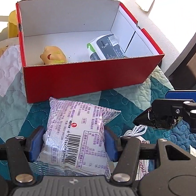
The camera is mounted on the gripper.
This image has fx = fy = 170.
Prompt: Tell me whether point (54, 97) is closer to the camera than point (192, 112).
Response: Nope.

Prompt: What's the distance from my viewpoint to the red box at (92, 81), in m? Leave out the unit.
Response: 0.311

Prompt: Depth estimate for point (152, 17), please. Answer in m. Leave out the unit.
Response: 0.827

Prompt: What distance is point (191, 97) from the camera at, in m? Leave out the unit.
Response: 0.203

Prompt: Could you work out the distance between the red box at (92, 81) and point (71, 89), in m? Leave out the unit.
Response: 0.043

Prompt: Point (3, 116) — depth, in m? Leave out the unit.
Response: 0.269

